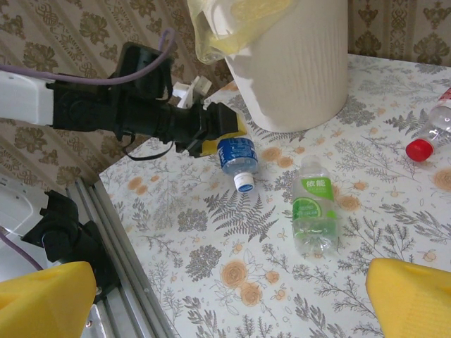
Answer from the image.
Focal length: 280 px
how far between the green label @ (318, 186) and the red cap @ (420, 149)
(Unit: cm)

16.0 cm

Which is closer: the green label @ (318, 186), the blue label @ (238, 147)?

The green label

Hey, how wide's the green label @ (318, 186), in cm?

3.7 cm

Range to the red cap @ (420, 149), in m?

0.397 m

